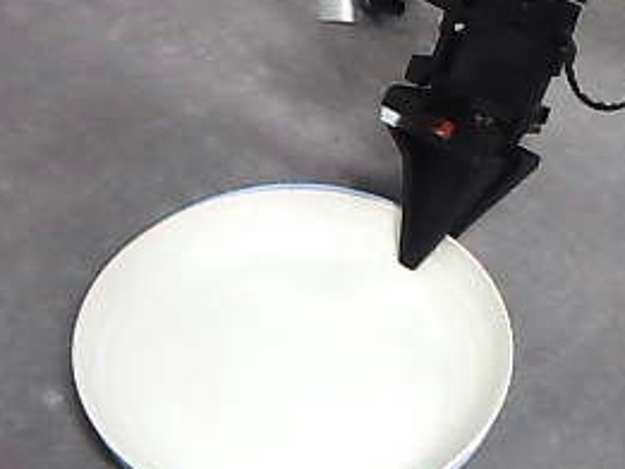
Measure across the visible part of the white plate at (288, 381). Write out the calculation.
True size ≈ 20.7 cm
Edges: (73, 357), (511, 357)
Size in the image = 511 − 73 = 438 px
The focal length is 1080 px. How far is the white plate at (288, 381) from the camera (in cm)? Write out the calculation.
Depth = focal length × true size / size in the image = 1080 × 20.7 / 438 = 51.0 cm
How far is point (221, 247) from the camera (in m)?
0.562
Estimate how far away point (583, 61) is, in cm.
72.4
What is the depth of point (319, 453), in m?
0.499
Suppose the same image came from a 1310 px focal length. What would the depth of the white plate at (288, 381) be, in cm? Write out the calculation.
Depth = focal length × true size / size in the image = 1310 × 20.7 / 438 = 61.9 cm
